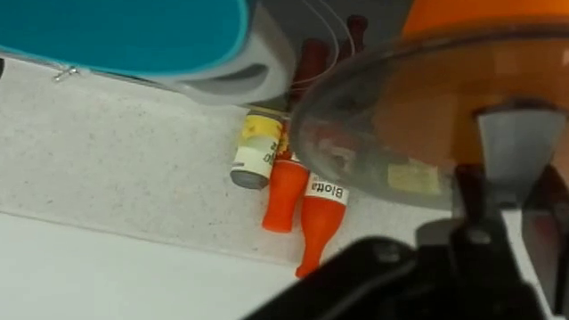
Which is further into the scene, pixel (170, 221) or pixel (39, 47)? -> pixel (170, 221)
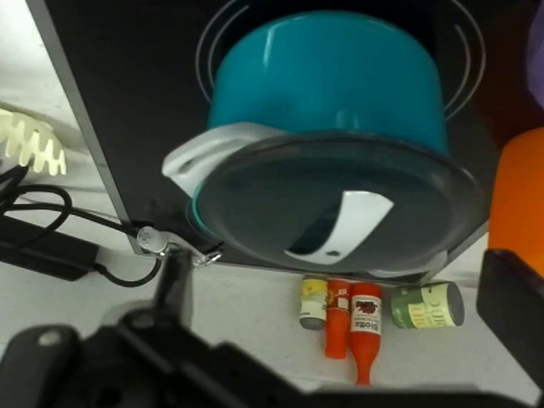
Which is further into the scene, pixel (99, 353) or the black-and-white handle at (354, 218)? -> the black-and-white handle at (354, 218)
